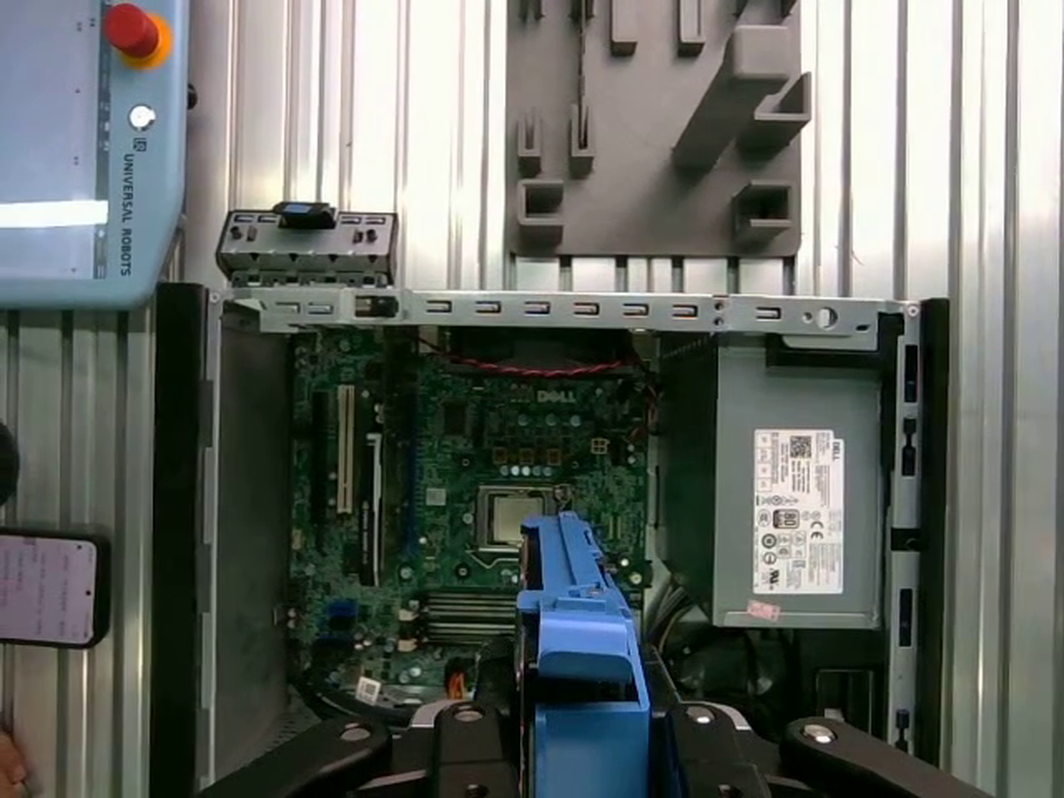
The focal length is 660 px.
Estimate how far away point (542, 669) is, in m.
0.12
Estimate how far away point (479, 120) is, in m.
0.47
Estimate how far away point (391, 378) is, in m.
0.40
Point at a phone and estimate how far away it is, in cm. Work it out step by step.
Pixel: (54, 572)
Endpoints: (54, 532), (54, 645)
Span in the image = 645 − 532 = 113 px
True span ≈ 7.9 cm
Depth = focal length × true span / span in the image = 660 × 7.9 / 113 = 46.1 cm
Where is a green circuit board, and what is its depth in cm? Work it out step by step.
Pixel: (467, 453)
Endpoints: (293, 515), (646, 521)
Span in the image = √((646 − 293)² + (521 − 515)²) = 353 px
True span ≈ 24.1 cm
Depth = focal length × true span / span in the image = 660 × 24.1 / 353 = 45.1 cm
